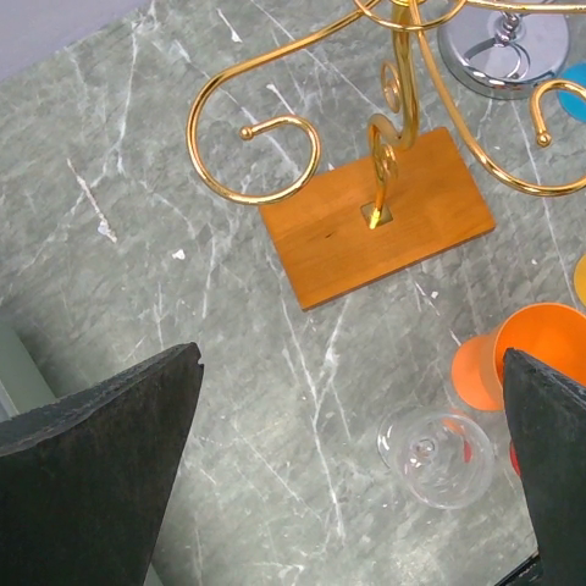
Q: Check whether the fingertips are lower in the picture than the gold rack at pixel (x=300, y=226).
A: yes
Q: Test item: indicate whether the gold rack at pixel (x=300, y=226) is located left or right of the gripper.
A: left
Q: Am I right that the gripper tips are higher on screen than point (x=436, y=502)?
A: yes
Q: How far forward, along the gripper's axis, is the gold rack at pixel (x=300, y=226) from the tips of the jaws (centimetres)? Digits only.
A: 30.1
